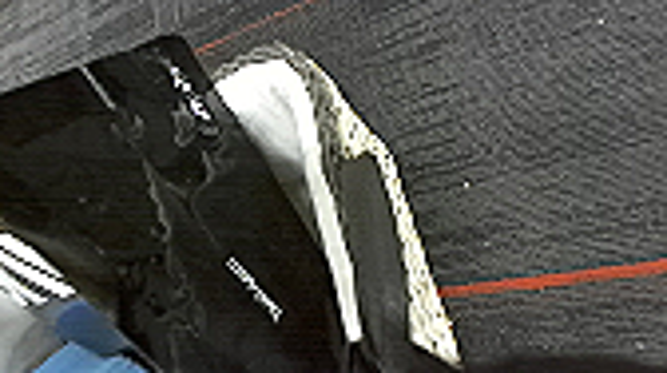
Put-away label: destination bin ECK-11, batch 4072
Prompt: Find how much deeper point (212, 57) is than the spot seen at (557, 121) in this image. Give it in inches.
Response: approximately 5.8 in

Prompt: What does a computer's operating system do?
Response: It manages the computer's hardware and lets other programs run on it.

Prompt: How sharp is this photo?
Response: It is blurry and low in detail, so the small printing is hard to read.

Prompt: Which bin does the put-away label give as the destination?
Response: Bin ECK-11

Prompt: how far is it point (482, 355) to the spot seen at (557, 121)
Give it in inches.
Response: approximately 7.9 in

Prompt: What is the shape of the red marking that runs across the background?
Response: A thin, straight line

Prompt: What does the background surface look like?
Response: Dark grey with a fine, streaky texture

